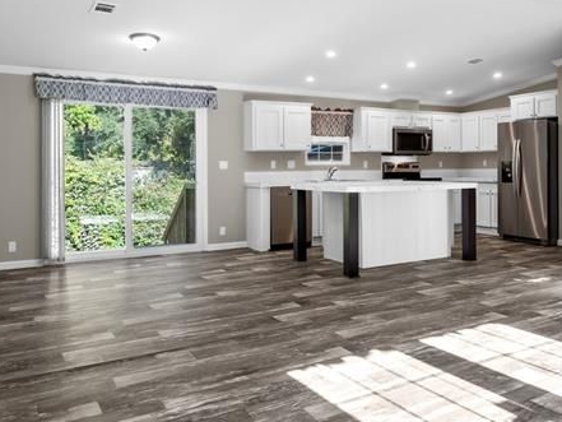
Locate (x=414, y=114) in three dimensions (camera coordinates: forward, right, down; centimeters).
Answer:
(927, 229, -165)

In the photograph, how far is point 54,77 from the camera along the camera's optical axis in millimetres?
7285

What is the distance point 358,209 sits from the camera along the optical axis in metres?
6.18

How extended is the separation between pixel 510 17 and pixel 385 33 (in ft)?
4.76

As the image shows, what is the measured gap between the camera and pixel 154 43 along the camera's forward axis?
6216 millimetres

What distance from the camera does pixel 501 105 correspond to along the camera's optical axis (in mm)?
9290

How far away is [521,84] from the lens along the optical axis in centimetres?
876

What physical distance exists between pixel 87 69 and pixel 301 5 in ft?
10.1

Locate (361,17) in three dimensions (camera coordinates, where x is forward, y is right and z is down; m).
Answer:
(5.92, 0.88, -2.09)

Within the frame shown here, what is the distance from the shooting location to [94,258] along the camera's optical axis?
7.77 m

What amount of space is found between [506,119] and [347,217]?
14.1 ft

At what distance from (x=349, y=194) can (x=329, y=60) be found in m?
2.29

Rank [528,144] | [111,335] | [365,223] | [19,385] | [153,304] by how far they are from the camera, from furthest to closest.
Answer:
[528,144], [365,223], [153,304], [111,335], [19,385]

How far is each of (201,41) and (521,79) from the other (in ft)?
16.9

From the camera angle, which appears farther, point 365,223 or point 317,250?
point 317,250

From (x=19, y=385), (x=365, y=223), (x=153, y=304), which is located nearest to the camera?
(x=19, y=385)

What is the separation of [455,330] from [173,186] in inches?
200

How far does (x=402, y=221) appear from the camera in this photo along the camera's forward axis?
21.5ft

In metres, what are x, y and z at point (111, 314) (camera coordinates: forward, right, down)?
(5.03, -1.29, 0.80)

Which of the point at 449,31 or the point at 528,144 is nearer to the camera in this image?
the point at 449,31

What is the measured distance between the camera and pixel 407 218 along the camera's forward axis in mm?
6577

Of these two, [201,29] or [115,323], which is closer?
[115,323]

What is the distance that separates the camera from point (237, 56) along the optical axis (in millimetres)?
7125
